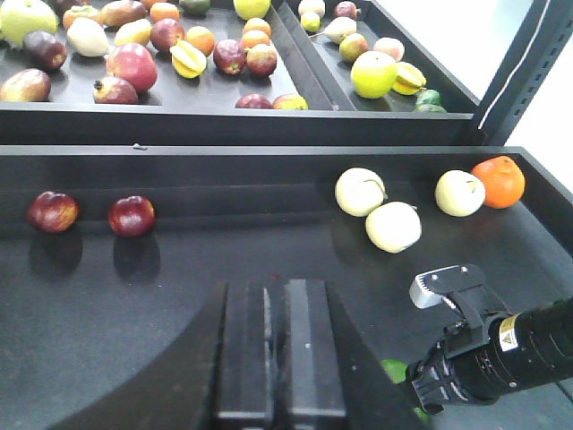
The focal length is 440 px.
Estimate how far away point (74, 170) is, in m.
0.669
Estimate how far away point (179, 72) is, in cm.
99.6
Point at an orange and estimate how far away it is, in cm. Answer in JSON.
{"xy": [500, 179], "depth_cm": 78.3}
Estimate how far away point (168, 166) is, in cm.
70.3
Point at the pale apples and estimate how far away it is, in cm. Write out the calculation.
Pixel: (360, 190)
Edges: (335, 192), (384, 192)
Apparent span = 384 - 335 = 49 px
Actual span ≈ 7.9 cm
Depth = focal length * actual span / apparent span = 440 * 7.9 / 49 = 70.9 cm
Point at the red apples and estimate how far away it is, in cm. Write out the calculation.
Pixel: (131, 216)
Edges: (127, 197), (135, 237)
Apparent span = sqrt((135 - 127)^2 + (237 - 197)^2) = 41 px
Actual span ≈ 5.6 cm
Depth = focal length * actual span / apparent span = 440 * 5.6 / 41 = 60.1 cm
